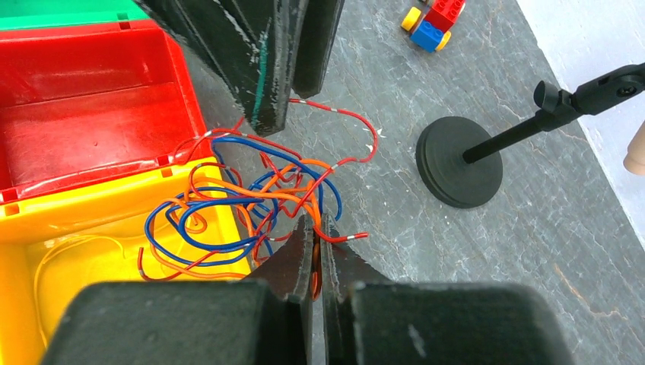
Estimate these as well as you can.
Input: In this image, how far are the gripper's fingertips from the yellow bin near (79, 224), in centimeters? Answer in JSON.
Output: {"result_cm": 21}
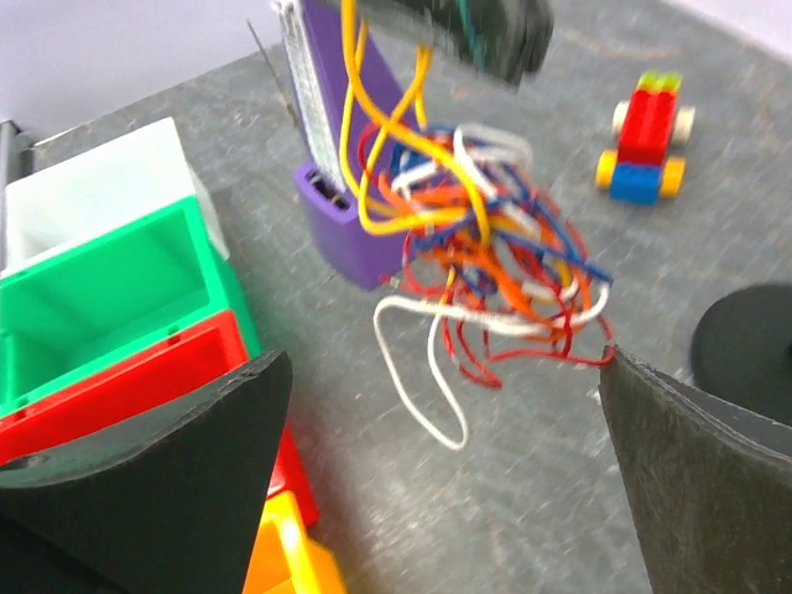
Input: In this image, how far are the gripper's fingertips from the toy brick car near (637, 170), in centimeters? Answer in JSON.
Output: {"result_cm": 28}
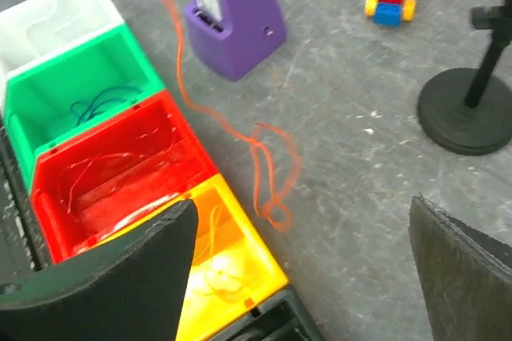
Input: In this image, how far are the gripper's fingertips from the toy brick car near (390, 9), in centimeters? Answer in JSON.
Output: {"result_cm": 43}
